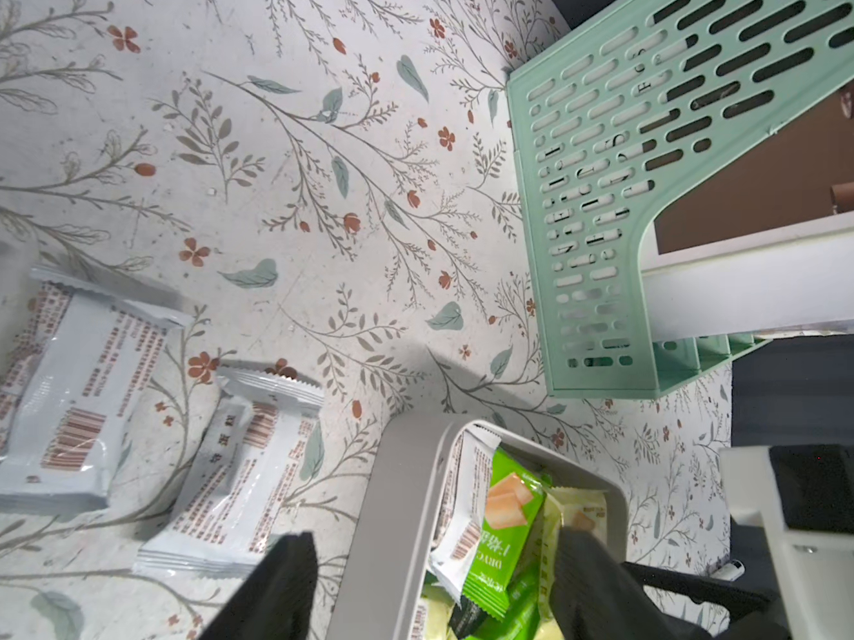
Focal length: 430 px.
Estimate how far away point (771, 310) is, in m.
0.271
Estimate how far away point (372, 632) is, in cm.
19.9
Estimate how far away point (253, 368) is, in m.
0.213
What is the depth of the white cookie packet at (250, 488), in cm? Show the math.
Actual span ≈ 4.2 cm
Edges: (193, 463), (282, 503)
Span in the image = √((282 − 193)² + (503 − 463)²) = 98 px
Depth = focal length × actual span / span in the image = 430 × 4.2 / 98 = 18.4 cm
